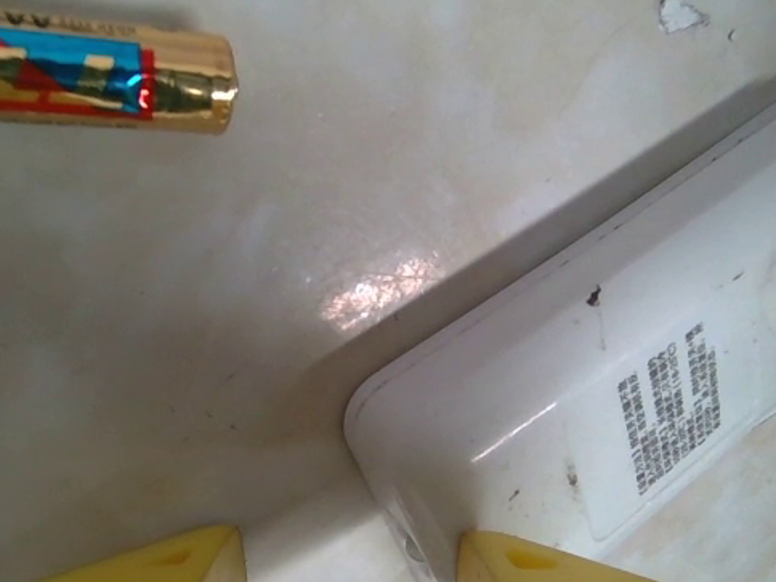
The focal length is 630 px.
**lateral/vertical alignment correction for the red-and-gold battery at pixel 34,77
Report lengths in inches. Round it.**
left: 1, then up: 3

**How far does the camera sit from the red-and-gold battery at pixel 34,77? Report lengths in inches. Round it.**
2

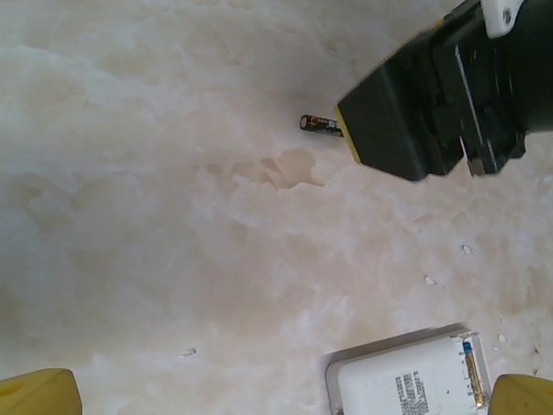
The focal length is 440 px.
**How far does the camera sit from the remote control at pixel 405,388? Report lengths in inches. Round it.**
10

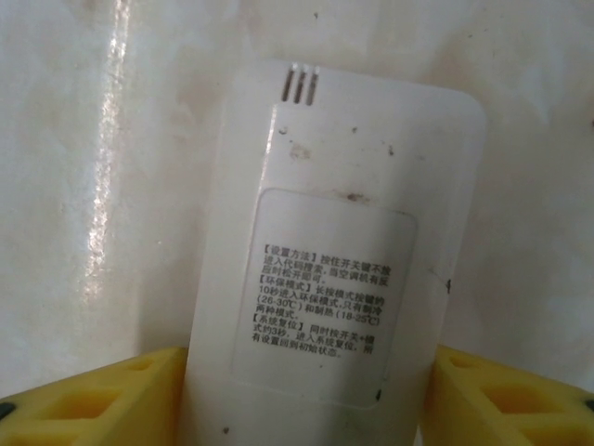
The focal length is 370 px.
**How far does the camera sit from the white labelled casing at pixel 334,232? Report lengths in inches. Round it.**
3

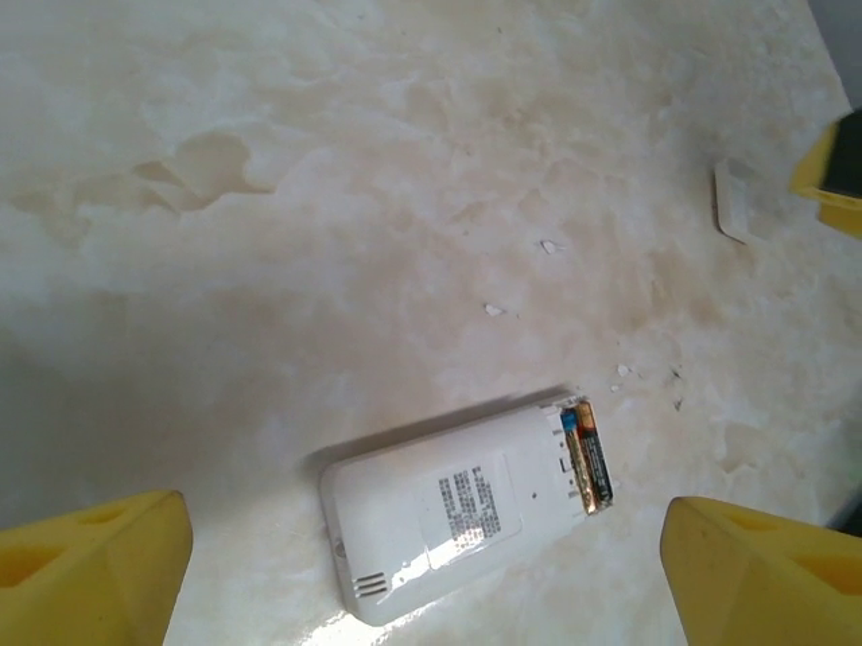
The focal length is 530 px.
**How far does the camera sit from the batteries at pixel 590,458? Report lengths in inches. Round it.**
9

